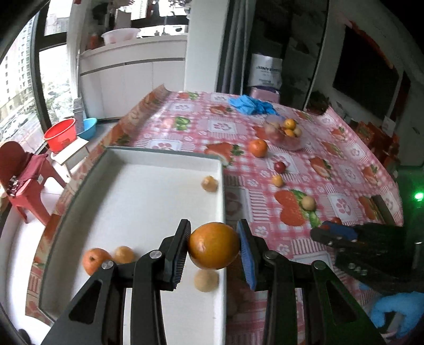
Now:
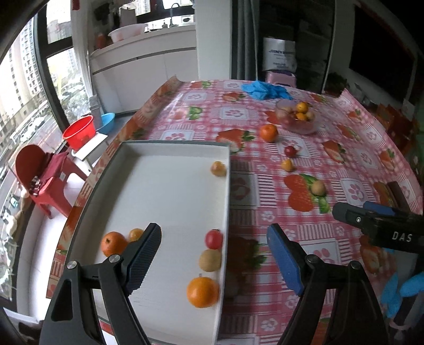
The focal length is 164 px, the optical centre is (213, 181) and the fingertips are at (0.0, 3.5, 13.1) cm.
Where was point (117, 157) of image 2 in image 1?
[100, 163]
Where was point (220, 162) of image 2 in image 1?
[211, 176]
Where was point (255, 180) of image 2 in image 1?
[246, 194]
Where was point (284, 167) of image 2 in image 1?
[274, 182]
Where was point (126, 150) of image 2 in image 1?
[110, 156]
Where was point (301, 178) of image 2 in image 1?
[291, 193]
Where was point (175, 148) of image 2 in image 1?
[163, 158]
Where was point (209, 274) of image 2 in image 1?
[205, 293]
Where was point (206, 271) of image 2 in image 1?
[201, 291]
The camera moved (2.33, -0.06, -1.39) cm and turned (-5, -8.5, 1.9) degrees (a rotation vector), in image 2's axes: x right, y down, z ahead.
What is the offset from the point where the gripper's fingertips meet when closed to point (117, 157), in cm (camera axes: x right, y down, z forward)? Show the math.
In image 1: (100, 163)
Lens distortion: too large to triangulate
Estimated depth ~ 27.4 cm
Right of the camera ~ -18.6 cm
Down from the camera ~ -4.7 cm
Offset = (right, down, depth) - fingertips = (-18.6, -4.7, 27.4) - (0.0, 3.5, 13.1) = (-18.6, -8.2, 14.3) cm
Is that point where the fingertips would close? no
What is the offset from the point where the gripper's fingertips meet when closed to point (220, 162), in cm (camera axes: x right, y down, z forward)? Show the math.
In image 1: (211, 176)
Lens distortion: small
Corrected for the turn = (211, 176) rotated by (5, 8.5, -1.9) degrees = (235, 161)
Disparity in x = 235 - 220 = 15 px
Pixels from centre = 235 - 213 = 22 px
Depth = (focal length * move right - pixels from centre * move ahead) / disparity = (164 * 2.33 - 22 * (-1.39)) / 15 = (382.12 - (-30.58)) / 15 = 412.7 / 15 = 27.5 cm
Right of the camera = (x - centre x) * depth / focal length = (220 - 213) * 27.5 / 164 = 1.2 cm
Down from the camera = (y - centre y) * depth / focal length = (162 - 181) * 27.5 / 164 = -3.2 cm
Offset = (right, down, depth) - fingertips = (1.2, -3.2, 27.5) - (0.0, 3.5, 13.1) = (1.2, -6.7, 14.4) cm
Is that point where the fingertips would close? no
